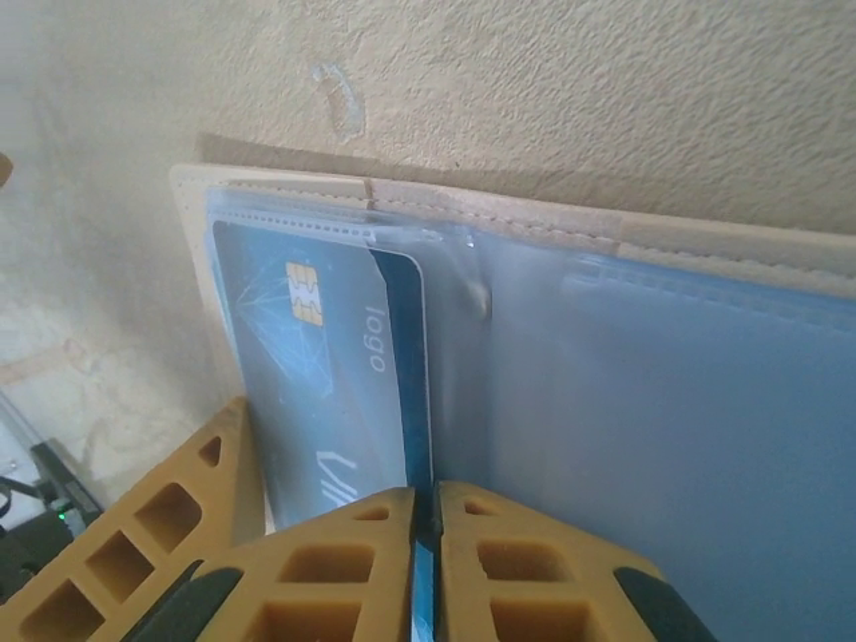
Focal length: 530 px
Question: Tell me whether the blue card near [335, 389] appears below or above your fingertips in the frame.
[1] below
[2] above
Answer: 2

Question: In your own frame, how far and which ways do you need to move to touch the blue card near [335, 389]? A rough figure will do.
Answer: 18 mm left, 14 mm up, 16 mm forward

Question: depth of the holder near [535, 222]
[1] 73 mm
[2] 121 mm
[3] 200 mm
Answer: 1

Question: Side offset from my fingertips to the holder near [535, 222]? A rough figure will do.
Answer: 15 mm right

